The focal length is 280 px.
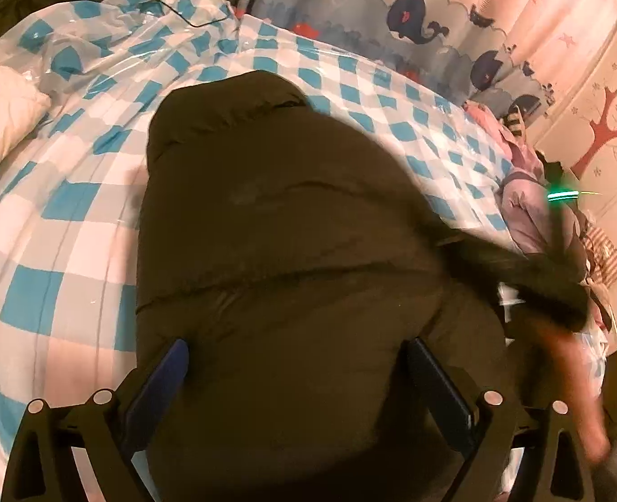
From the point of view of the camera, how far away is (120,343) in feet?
0.54

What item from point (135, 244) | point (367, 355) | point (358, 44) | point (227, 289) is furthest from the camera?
point (358, 44)

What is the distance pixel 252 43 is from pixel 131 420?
0.73 metres

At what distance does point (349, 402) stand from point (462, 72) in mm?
1202

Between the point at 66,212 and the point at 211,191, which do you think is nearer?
the point at 211,191

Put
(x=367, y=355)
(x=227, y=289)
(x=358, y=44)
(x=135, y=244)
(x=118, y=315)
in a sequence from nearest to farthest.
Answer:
(x=367, y=355) < (x=227, y=289) < (x=118, y=315) < (x=135, y=244) < (x=358, y=44)

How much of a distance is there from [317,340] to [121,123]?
1.216 ft

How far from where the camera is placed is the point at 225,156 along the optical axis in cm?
16.0

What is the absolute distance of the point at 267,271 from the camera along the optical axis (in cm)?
14.7

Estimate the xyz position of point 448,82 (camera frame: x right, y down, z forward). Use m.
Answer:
(0.579, -0.690, 0.873)

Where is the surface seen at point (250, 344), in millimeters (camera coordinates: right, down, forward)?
(-28, 45, 125)

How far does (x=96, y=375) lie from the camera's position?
141 mm

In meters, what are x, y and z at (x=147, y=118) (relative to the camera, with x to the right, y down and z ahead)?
(-0.227, -0.193, 0.314)

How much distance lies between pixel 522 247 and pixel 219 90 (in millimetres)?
734

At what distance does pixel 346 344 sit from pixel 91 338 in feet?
0.60

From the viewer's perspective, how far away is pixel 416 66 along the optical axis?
869 millimetres

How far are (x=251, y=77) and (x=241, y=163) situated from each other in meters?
0.10

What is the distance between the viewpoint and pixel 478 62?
2.404 ft

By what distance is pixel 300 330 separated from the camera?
0.13m

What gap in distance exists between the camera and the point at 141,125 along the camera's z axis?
0.989 ft

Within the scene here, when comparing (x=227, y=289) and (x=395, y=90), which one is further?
(x=395, y=90)

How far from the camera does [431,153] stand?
22.50 inches

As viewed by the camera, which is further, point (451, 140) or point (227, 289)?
point (451, 140)
